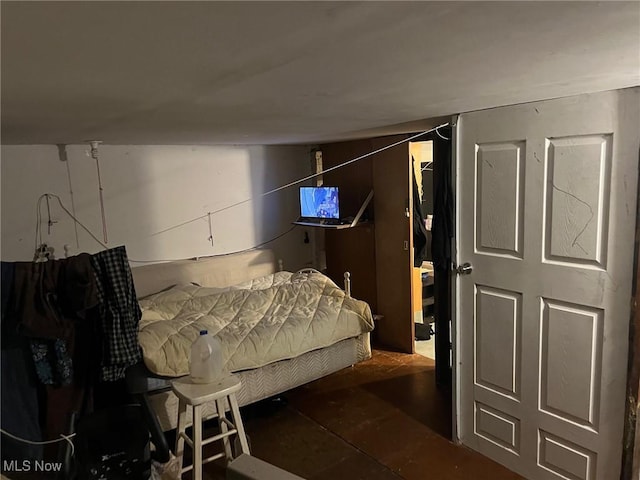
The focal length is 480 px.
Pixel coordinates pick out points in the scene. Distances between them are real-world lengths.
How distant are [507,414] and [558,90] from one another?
5.47 feet

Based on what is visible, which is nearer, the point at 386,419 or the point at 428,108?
the point at 428,108

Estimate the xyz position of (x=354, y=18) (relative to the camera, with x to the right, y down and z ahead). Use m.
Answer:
(0.06, -0.41, 0.89)

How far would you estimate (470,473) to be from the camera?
2.57 metres

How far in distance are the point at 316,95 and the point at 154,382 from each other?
190 cm

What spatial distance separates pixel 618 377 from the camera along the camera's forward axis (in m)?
2.08

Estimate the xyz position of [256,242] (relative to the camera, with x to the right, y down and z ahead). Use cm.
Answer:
(-63, 2, 471)

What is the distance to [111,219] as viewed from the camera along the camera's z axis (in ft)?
12.4

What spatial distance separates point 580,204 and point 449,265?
3.77 ft

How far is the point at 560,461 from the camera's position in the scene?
2322 millimetres

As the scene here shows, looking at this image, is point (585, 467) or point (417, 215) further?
point (417, 215)

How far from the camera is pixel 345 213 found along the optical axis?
15.3ft

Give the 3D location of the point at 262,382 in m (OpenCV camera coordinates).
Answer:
(-0.37, 0.91, 3.04)

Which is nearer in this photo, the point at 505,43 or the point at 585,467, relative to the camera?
the point at 505,43

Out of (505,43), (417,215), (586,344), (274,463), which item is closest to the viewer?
(505,43)

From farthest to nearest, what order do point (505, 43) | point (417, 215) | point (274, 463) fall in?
point (417, 215) → point (274, 463) → point (505, 43)

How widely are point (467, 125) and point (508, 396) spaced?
1.46 m

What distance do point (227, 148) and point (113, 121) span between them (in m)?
2.22

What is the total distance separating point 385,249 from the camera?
438 cm

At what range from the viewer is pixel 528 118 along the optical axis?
7.39 ft

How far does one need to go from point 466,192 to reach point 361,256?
2.11 m

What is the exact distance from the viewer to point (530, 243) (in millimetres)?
2324

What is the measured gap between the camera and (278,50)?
1.08 metres
